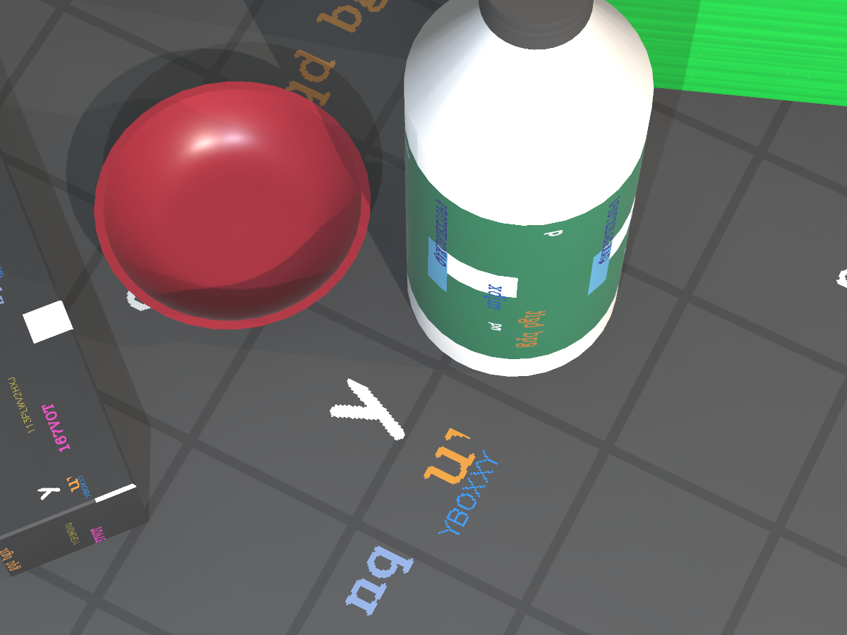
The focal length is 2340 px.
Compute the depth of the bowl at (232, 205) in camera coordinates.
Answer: Around 0.779 metres.
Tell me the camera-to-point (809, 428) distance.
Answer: Around 0.752 metres.
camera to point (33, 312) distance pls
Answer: Around 0.728 metres.
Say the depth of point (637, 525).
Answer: Around 0.739 metres.
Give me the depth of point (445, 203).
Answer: Around 0.662 metres.
